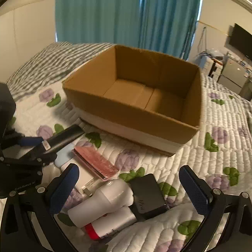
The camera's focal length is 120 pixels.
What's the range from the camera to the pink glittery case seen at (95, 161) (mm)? The range from the camera to the pink glittery case seen at (95, 161) is 170 millimeters.
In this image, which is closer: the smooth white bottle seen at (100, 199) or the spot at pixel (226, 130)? Comparing the smooth white bottle seen at (100, 199) with the spot at pixel (226, 130), the nearer to the camera is the smooth white bottle seen at (100, 199).
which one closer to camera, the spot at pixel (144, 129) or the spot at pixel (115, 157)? Between the spot at pixel (144, 129) and the spot at pixel (115, 157), the one that comes first in depth is the spot at pixel (144, 129).
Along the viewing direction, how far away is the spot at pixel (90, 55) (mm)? From where the picture was taken, the spot at pixel (90, 55) is about 394 millimeters away.
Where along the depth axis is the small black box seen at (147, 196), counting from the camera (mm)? The small black box seen at (147, 196) lies at roughly 148 millimeters from the camera.
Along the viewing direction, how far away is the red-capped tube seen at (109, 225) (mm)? The red-capped tube seen at (109, 225) appears at a camera distance of 124 millimeters.
